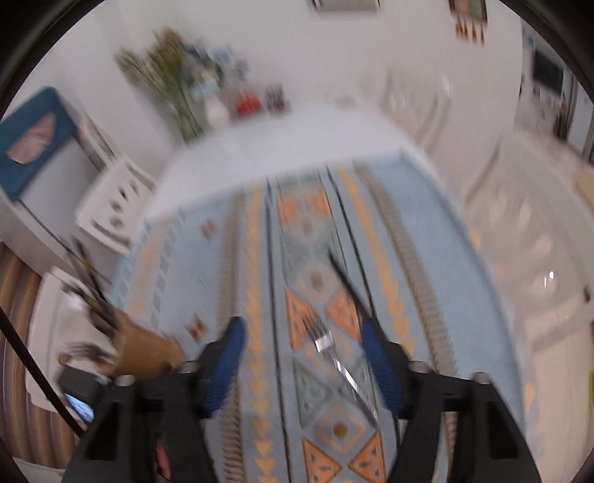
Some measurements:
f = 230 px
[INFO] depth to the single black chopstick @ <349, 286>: 0.310 metres.
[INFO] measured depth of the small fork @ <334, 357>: 0.265 metres.
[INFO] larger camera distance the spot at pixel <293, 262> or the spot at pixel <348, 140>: The spot at pixel <348, 140>.
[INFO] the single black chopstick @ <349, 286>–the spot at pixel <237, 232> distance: 0.228 metres.
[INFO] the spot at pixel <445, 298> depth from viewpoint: 0.264 metres.
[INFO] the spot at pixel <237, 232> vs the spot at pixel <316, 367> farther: The spot at pixel <237, 232>.
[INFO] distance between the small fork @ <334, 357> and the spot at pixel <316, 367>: 0.026 metres.
